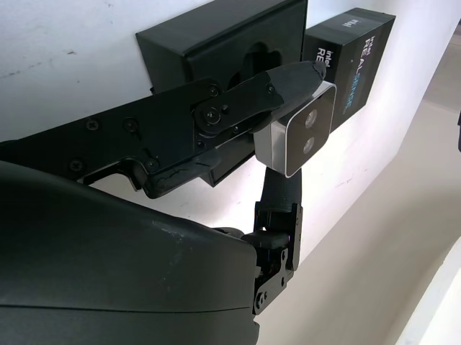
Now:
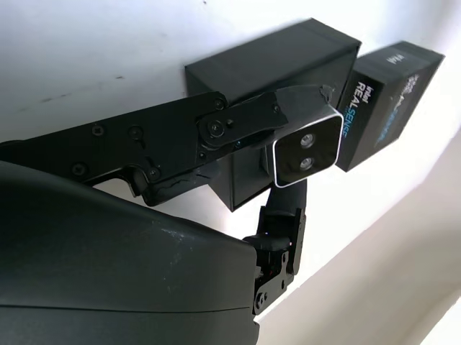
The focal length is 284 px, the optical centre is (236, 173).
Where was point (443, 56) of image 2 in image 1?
[394, 16]
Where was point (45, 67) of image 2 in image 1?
out of view
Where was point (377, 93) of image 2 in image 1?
[336, 56]
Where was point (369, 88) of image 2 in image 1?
[328, 52]
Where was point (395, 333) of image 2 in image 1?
[391, 302]
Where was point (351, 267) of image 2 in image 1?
[342, 246]
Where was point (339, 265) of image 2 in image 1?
[330, 245]
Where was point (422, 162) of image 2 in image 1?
[394, 133]
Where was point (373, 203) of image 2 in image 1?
[353, 179]
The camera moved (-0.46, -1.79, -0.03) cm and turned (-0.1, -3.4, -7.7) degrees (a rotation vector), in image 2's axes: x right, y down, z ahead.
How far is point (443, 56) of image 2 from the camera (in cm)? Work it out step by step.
Same point in image 1: (394, 16)
Lens distortion: small
With the camera's turn undone = (394, 16) rotated by (0.1, 3.4, 7.7) degrees = (438, 34)
Shift in y = 34 − 56 = -22 px
Pixels from centre = 34 − 173 = -139 px
Depth = (focal length × move down − pixels from centre × move ahead) / shift = (284 × (-1.79) − (-139) × (-0.03)) / (-22) = (-508.36 − 4.17) / (-22) = -512.53 / (-22) = 23.3 cm
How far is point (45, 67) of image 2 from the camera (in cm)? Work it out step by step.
Same point in image 1: out of view, so can't triangulate
Depth ≈ 10.4 cm
